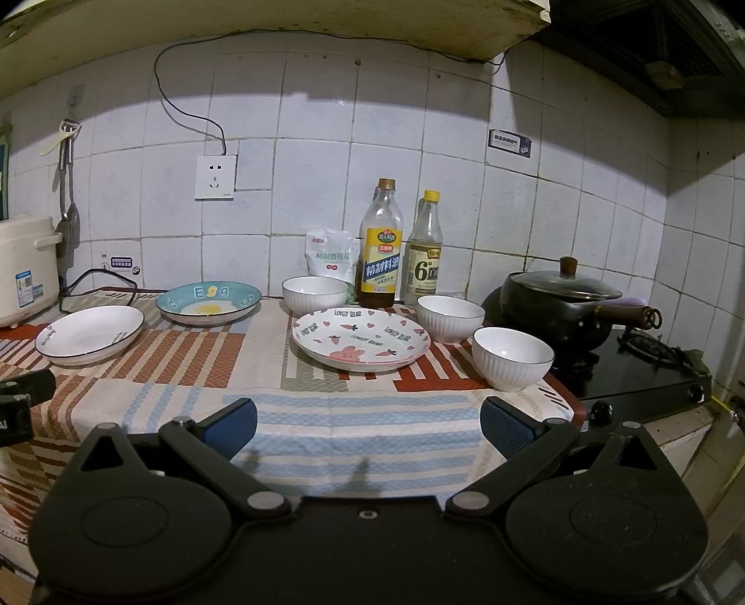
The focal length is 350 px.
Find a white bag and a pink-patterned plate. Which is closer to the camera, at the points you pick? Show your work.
White bag: at (332, 252), depth: about 70.2 cm
Pink-patterned plate: at (353, 339), depth: about 54.0 cm
Comparison: 54.0 < 70.2
Closer to the camera: pink-patterned plate
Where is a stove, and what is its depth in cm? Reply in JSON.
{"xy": [640, 379], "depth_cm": 58.9}
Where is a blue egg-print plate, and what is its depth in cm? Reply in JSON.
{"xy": [205, 303], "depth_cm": 63.0}
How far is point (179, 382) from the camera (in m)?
0.384
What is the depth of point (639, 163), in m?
0.736
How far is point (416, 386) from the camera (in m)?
0.438
